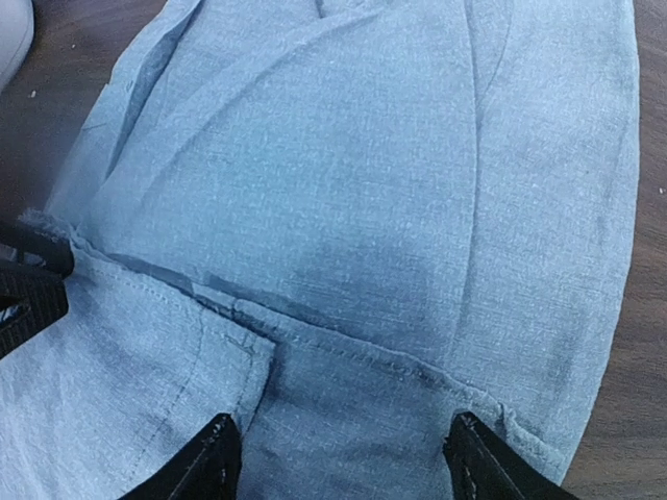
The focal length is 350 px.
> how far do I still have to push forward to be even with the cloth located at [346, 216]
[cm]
3.4 cm ahead.
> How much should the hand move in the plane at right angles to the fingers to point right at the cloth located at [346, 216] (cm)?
Roughly 0.0 cm right and 5.5 cm up.
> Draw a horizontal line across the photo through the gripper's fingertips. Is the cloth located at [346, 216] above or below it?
The cloth located at [346, 216] appears above the gripper's fingertips in the photo.
